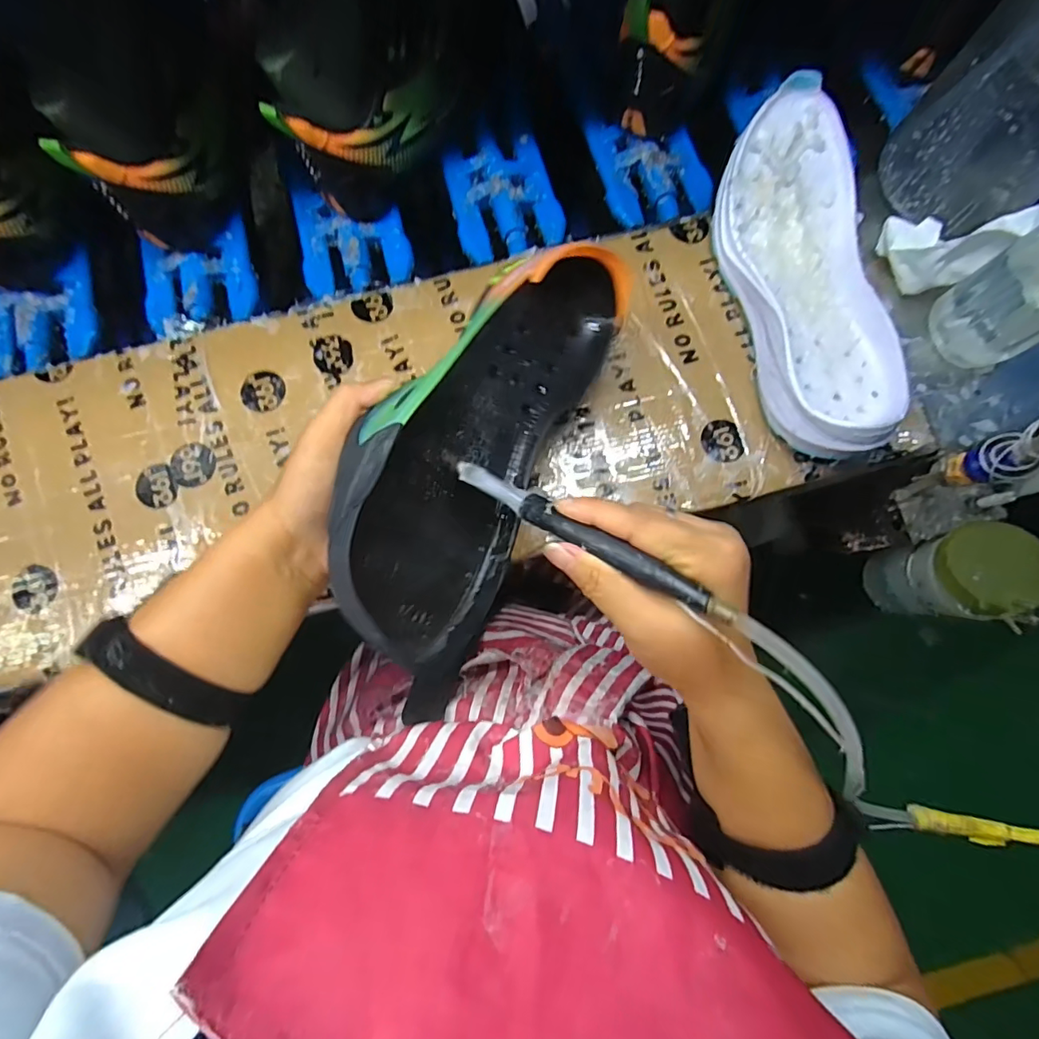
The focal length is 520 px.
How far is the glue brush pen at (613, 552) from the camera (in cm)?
24.5
